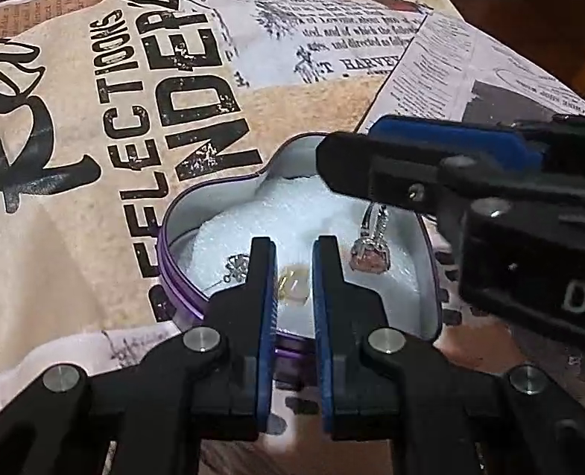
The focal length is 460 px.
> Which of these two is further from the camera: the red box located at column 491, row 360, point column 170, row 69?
no red box in this image
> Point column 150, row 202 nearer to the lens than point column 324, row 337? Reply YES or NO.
NO
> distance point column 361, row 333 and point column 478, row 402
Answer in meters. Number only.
0.028
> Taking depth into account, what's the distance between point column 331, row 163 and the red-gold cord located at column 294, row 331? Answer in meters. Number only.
not visible
